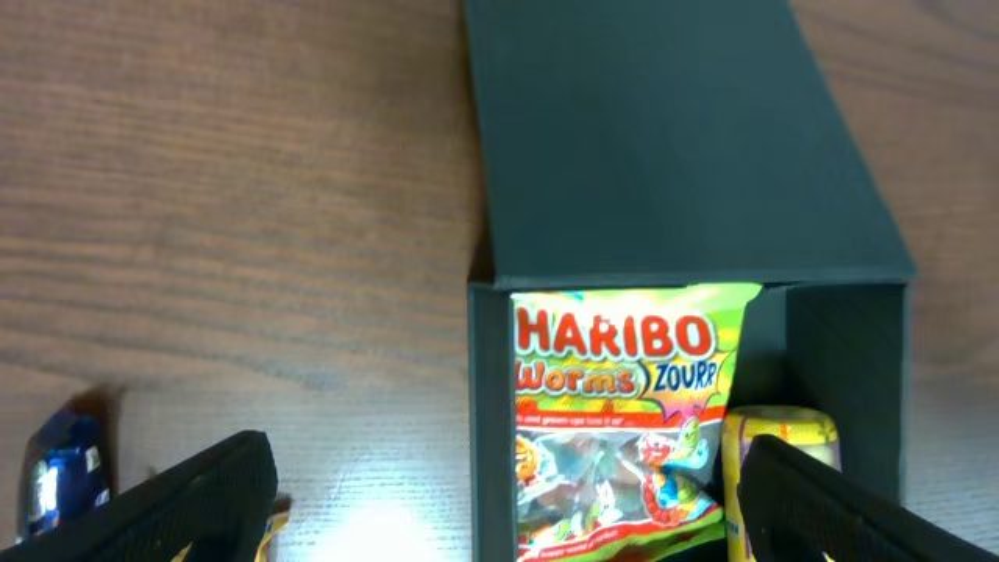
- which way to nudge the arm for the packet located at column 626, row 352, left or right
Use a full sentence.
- Horizontally, the packet located at column 626, row 352 is offset from the gripper to the right.
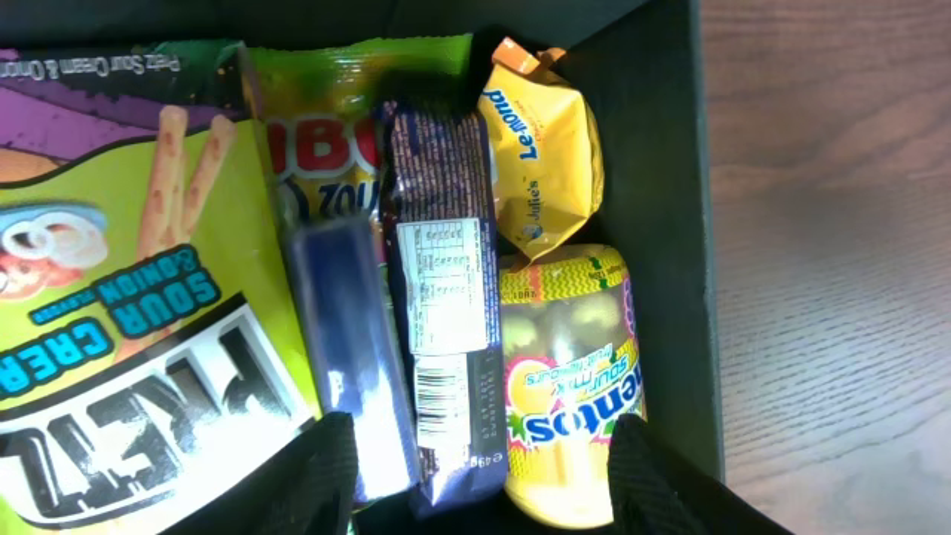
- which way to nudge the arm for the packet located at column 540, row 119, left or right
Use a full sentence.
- Horizontally, the packet located at column 540, row 119 is offset from the gripper to the right.
